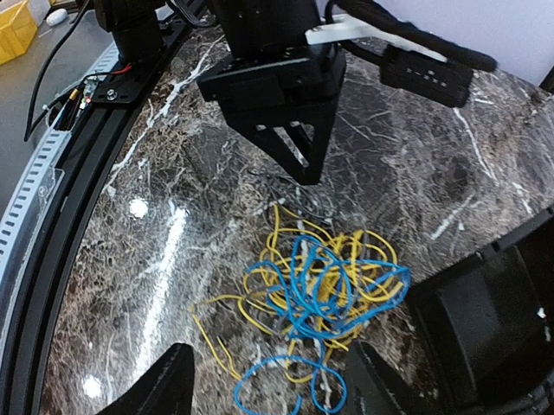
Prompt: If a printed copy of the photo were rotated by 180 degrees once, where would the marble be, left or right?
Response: left

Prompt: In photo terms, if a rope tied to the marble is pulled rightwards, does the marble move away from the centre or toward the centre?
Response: away from the centre

